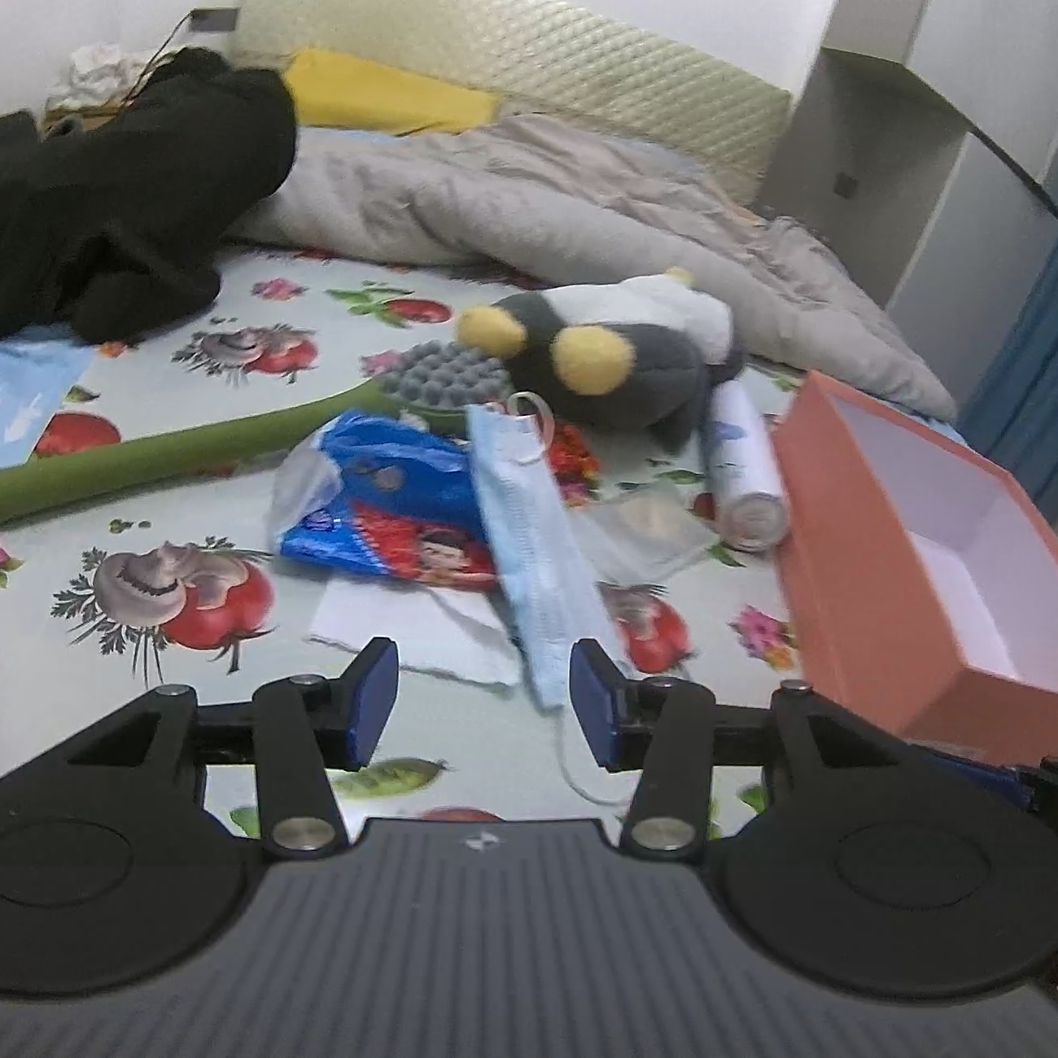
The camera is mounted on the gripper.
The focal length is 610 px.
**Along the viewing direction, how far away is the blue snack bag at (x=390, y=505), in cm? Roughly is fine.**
36 centimeters

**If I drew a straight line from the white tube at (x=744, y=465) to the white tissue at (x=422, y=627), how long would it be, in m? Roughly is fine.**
0.29 meters

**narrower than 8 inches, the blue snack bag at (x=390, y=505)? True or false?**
True

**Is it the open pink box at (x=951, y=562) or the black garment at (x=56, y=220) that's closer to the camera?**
The black garment

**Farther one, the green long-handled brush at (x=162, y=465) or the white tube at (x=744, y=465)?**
The white tube

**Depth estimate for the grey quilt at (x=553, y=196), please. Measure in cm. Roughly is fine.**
73 centimeters

